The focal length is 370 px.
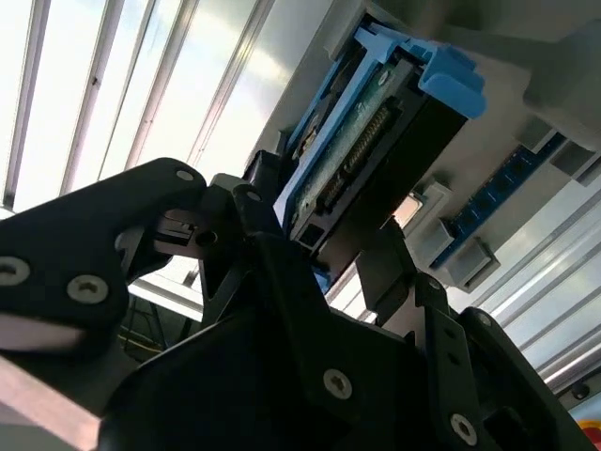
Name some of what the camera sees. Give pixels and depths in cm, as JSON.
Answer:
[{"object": "disk", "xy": [366, 150], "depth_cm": 10.9}]

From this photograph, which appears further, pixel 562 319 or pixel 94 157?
pixel 562 319

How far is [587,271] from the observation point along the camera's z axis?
31.7 centimetres

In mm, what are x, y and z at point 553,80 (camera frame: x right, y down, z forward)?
(75, -42, 109)

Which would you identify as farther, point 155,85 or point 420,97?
point 155,85

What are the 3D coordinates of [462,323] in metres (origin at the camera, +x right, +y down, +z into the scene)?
(0.050, 0.030, 0.113)

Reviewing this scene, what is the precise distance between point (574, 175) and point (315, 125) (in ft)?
0.609

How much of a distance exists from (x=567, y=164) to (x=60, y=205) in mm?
290

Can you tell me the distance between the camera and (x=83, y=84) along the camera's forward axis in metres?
0.251

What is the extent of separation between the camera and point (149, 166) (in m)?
0.099

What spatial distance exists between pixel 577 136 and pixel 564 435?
86 millimetres

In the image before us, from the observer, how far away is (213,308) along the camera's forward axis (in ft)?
0.318

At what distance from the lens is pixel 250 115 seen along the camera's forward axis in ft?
0.847

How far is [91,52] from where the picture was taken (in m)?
0.240

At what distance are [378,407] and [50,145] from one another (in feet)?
0.990

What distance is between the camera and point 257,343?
7.4 centimetres

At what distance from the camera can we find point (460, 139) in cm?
25.4

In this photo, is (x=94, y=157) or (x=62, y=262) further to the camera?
(x=94, y=157)
